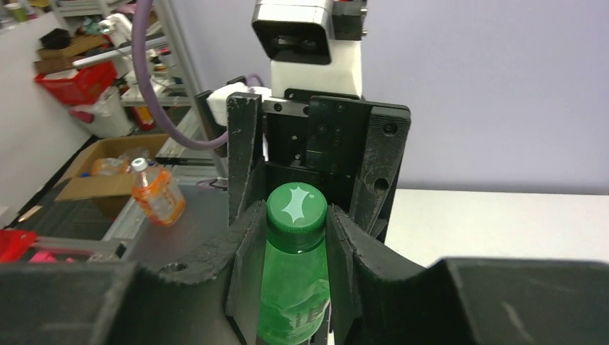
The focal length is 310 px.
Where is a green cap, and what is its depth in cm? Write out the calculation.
Pixel: (296, 204)
Edges: (297, 182), (297, 252)
Apparent span = 252 - 182 = 70 px
True span ≈ 3.3 cm
Distance = focal length · true span / apparent span = 310 · 3.3 / 70 = 14.6 cm
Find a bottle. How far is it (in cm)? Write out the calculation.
Pixel: (155, 192)
Edges: (137, 203), (171, 178)
Apparent span = √((171 - 137)² + (203 - 178)²) = 42 px
True span ≈ 10.1 cm
Distance = focal length · true span / apparent span = 310 · 10.1 / 42 = 74.5 cm
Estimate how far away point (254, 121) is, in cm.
19.3
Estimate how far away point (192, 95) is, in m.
0.74
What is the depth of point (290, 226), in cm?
13.9
